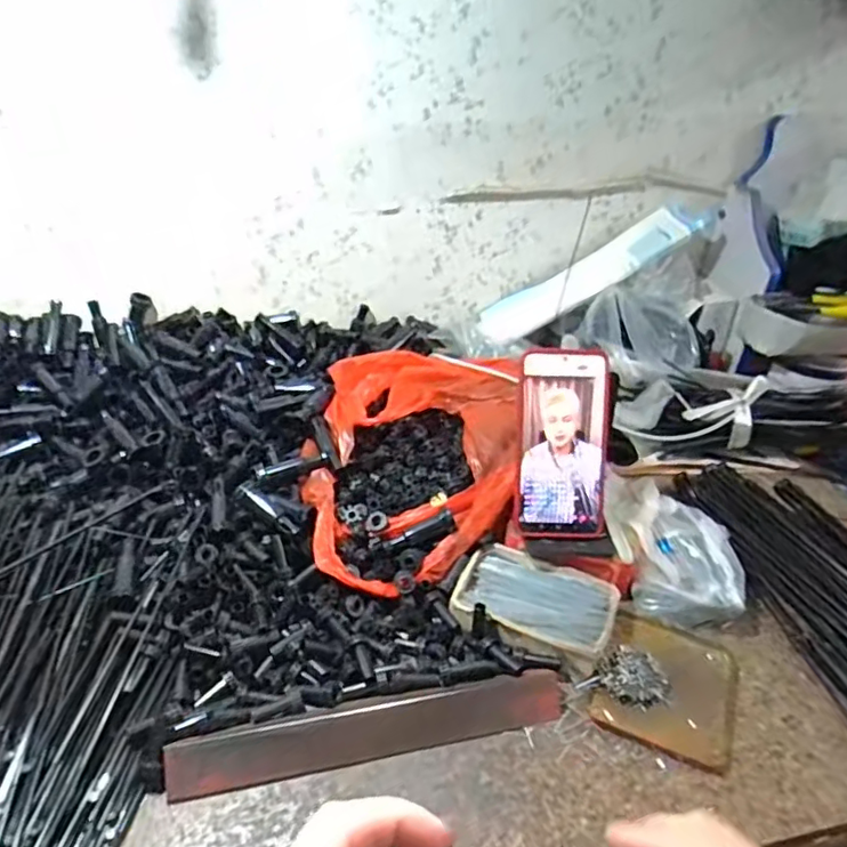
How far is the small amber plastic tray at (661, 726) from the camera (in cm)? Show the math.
Edge pixels: (587, 699), (732, 750)
Physical span parallel to the image plane: about 12.4 cm
Apparent span = sqrt((732 - 587)^2 + (750 - 699)^2) = 154 px
Focal length: about 650 px
Distance from the camera = focal length * physical span / apparent span = 650 * 12.4 / 154 = 52.3 cm
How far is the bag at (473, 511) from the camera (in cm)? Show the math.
Edge pixels: (394, 350), (394, 599)
Physical span parallel to the image plane: about 24.4 cm
Apparent span = 599 - 350 = 249 px
Distance from the camera = focal length * physical span / apparent span = 650 * 24.4 / 249 = 63.7 cm
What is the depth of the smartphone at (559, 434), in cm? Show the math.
Edge pixels: (567, 349), (562, 540)
Physical span parallel to the image plane: about 16.7 cm
Apparent span = sqrt((567 - 562)^2 + (540 - 349)^2) = 191 px
Distance from the camera = focal length * physical span / apparent span = 650 * 16.7 / 191 = 56.8 cm
